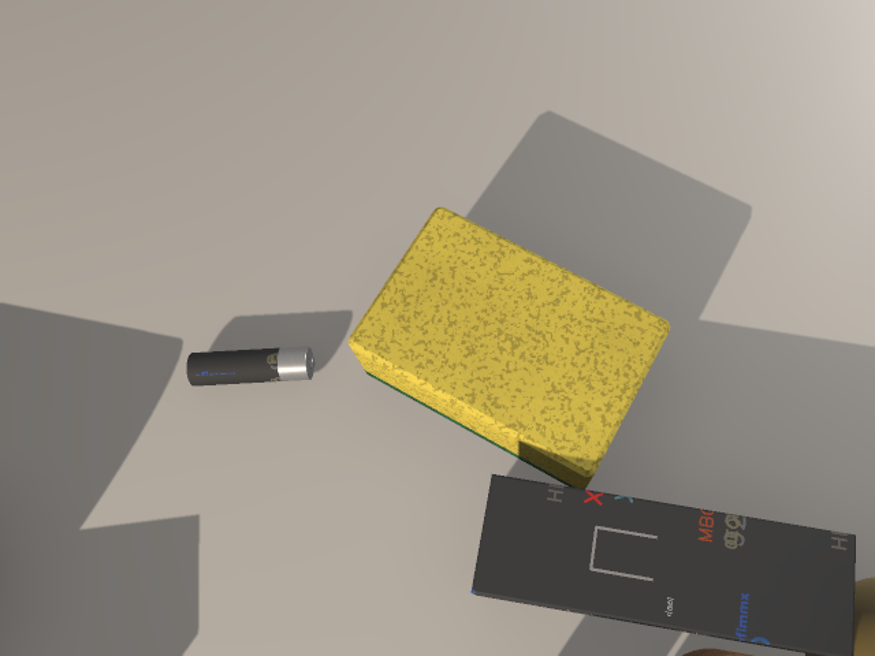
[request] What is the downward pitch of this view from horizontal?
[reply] 70 degrees
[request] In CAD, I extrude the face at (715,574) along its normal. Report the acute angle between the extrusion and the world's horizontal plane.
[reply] 90 degrees
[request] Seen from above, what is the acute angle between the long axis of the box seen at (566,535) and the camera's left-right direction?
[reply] 11 degrees
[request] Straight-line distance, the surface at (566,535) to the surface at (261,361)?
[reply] 14.7 centimeters
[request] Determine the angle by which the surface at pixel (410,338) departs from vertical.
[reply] 90 degrees
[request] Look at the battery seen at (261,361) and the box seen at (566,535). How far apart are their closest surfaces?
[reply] 9.1 centimeters
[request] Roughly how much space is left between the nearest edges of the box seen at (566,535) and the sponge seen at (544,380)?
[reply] 0.6 centimeters
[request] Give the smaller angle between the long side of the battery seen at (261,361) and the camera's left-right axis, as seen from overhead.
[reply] 2 degrees
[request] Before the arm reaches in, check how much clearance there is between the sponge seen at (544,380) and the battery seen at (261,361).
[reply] 2.1 centimeters
